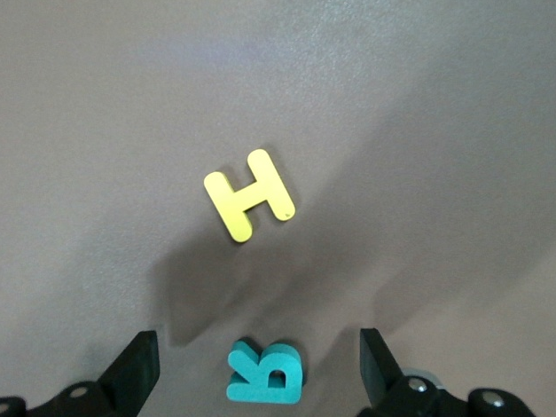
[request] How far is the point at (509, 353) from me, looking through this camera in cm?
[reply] About 16.2 centimeters.
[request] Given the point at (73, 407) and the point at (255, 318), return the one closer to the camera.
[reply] The point at (73, 407).
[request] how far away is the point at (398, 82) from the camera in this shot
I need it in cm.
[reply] About 14.4 centimeters.
